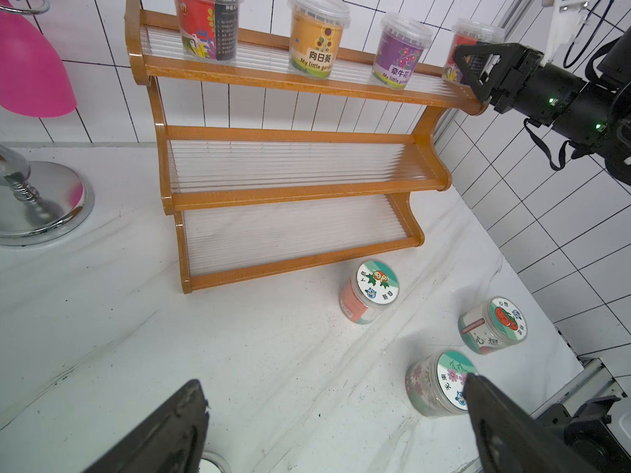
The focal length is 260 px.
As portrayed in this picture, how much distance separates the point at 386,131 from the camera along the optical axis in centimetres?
84.5

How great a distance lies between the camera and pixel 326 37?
29.2 cm

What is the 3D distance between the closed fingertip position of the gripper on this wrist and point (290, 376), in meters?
0.346

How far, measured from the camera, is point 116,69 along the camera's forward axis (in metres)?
0.461

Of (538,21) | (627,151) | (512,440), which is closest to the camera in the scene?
(512,440)

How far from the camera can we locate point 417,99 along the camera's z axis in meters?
0.368

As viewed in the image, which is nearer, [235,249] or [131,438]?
[131,438]

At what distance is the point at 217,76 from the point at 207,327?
12.55 inches

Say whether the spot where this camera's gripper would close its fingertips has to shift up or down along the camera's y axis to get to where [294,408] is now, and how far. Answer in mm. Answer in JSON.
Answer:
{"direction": "down", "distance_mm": 181}

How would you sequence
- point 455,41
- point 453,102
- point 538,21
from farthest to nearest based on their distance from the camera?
1. point 538,21
2. point 453,102
3. point 455,41

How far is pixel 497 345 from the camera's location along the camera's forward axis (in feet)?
1.498

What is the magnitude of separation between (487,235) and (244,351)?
67.0 cm

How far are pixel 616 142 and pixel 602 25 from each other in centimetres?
49.1

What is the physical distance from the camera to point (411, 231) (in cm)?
60.9

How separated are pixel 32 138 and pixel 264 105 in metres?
0.413

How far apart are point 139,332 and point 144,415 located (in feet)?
0.325

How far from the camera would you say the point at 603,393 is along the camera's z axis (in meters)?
0.538

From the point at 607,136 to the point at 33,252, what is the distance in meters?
0.740

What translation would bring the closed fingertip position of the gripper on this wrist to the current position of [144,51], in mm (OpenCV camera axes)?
(-161, -210, 159)

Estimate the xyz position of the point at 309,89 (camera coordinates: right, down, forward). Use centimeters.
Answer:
(-0.6, -16.0, 31.0)

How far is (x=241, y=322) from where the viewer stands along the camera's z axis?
1.401 ft

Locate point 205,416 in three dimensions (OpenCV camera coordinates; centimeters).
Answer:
(-4.1, 6.3, 10.2)

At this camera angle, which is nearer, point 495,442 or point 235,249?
point 495,442

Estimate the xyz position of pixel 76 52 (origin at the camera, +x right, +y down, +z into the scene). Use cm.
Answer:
(-36.4, -26.4, 42.9)

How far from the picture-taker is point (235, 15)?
0.897ft

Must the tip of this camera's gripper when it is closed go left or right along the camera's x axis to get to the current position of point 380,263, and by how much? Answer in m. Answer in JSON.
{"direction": "right", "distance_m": 0.108}
